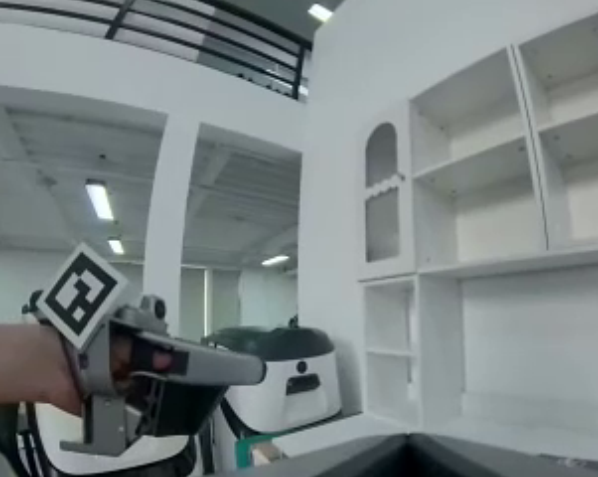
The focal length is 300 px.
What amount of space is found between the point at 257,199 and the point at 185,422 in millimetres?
3605

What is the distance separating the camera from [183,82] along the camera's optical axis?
2118 mm

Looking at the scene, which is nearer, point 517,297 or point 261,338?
point 517,297

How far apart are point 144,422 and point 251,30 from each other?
3277mm

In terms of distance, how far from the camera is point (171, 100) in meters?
2.058

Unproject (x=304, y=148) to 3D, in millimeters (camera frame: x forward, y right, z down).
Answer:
(2403, 28, -711)

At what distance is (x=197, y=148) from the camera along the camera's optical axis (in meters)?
2.806

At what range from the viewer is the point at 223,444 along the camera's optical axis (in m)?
1.179

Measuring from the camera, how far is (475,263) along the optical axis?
0.688 m

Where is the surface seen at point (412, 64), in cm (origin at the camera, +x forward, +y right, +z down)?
(140.4, 52.7, -93.3)

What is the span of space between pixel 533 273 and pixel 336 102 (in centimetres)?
176.5

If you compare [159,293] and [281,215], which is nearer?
[159,293]

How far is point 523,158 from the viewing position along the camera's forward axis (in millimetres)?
700

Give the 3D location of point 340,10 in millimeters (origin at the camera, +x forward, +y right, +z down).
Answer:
(2412, 229, -2038)

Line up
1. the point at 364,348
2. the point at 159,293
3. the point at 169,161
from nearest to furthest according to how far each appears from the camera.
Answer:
1. the point at 364,348
2. the point at 159,293
3. the point at 169,161

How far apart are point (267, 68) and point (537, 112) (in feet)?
8.874

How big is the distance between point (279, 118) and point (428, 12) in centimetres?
136.6

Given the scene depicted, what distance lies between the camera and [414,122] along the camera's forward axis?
39.87 inches

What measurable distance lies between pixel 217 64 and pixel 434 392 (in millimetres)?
2887

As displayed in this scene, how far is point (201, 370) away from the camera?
231 millimetres

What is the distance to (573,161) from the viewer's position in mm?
641

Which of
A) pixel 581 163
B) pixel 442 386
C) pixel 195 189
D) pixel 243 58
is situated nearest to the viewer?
pixel 581 163

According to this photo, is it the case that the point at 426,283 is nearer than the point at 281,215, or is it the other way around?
the point at 426,283
